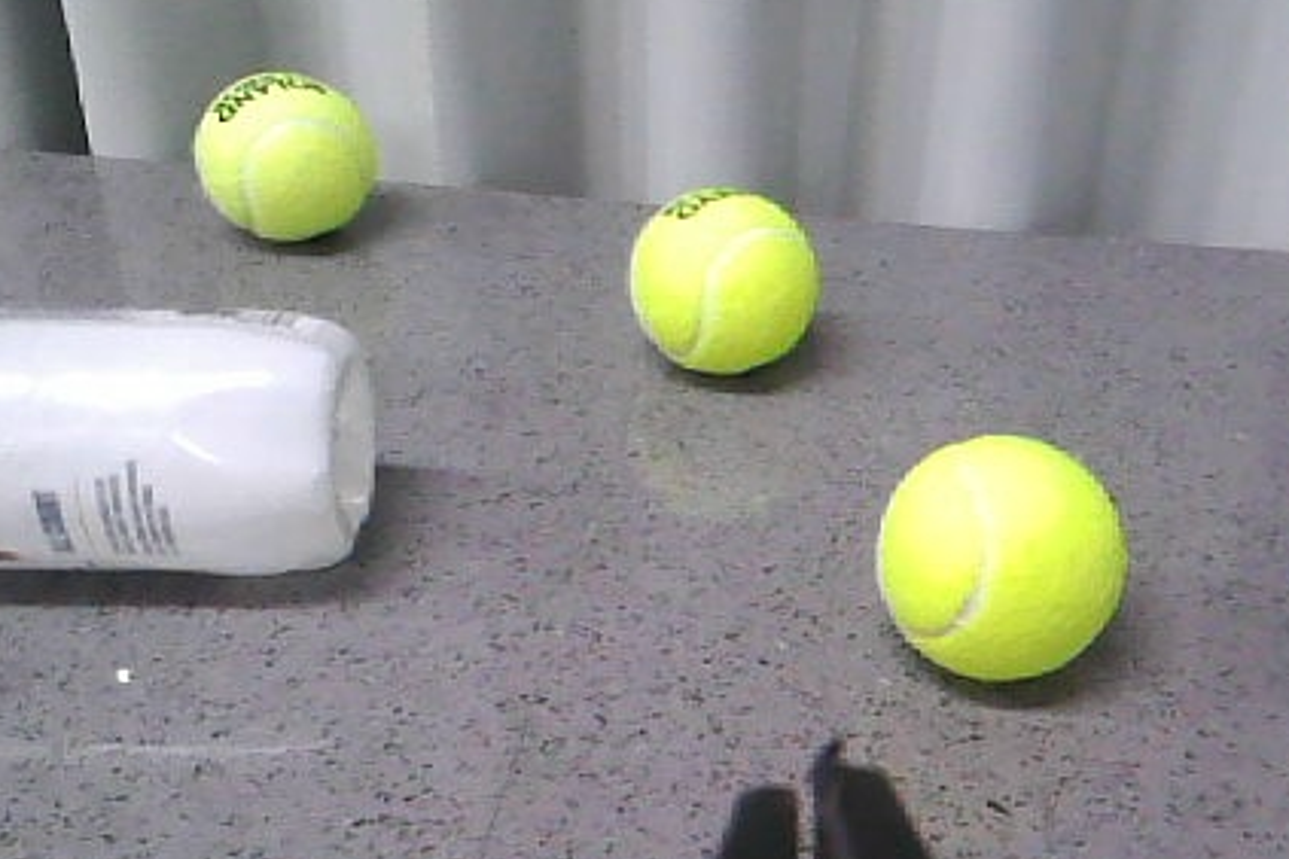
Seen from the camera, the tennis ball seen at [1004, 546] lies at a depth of 37.8cm.
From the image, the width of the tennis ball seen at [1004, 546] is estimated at 6.6cm.
